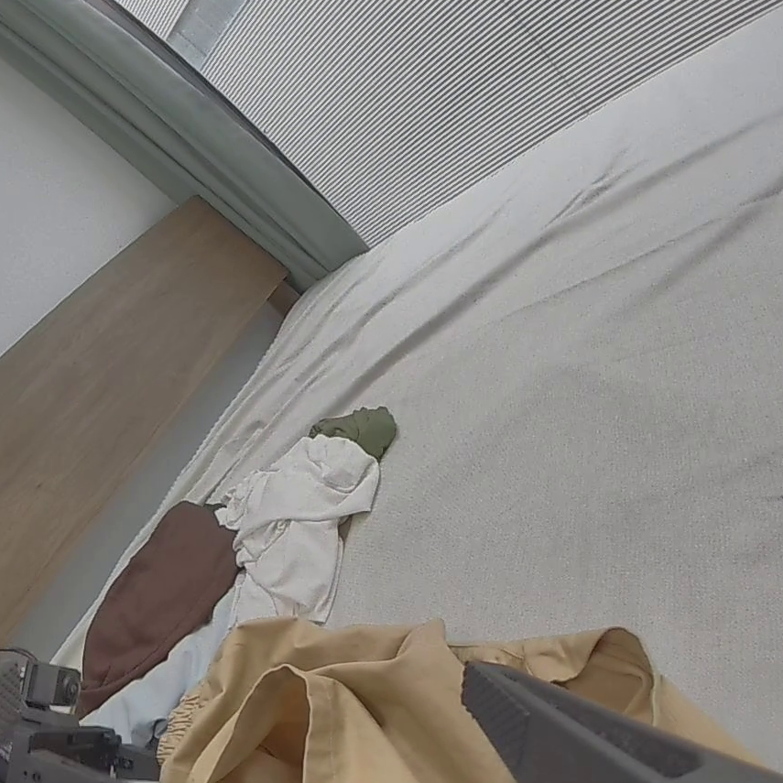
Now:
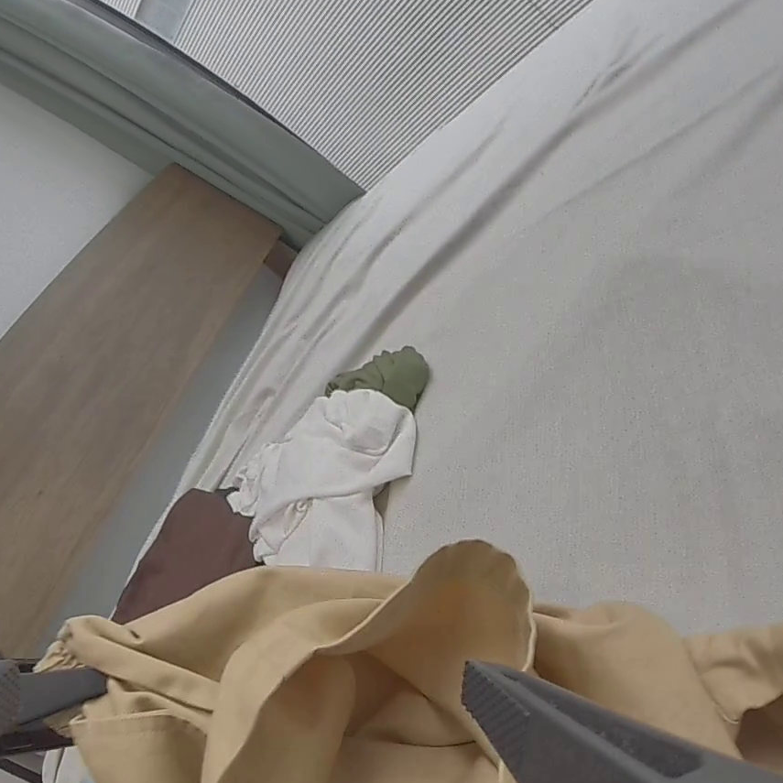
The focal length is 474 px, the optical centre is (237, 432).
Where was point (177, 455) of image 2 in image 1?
[168, 468]
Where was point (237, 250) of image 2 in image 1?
[245, 286]
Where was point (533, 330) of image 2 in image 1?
[480, 411]
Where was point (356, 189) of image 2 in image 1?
[361, 244]
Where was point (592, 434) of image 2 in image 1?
[505, 497]
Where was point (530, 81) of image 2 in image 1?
[528, 180]
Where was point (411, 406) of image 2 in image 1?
[378, 456]
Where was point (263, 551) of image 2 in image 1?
[244, 558]
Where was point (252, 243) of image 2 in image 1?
[259, 281]
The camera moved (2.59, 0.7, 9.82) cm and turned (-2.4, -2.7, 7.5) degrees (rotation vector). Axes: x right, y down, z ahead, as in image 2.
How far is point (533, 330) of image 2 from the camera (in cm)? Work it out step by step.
Match in image 1: (480, 411)
Lens distortion: too large to triangulate
Depth by eye ≈ 32.1 cm
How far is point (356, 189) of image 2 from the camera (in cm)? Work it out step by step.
Match in image 1: (361, 244)
Lens distortion: too large to triangulate
Depth by eye ≈ 115.2 cm
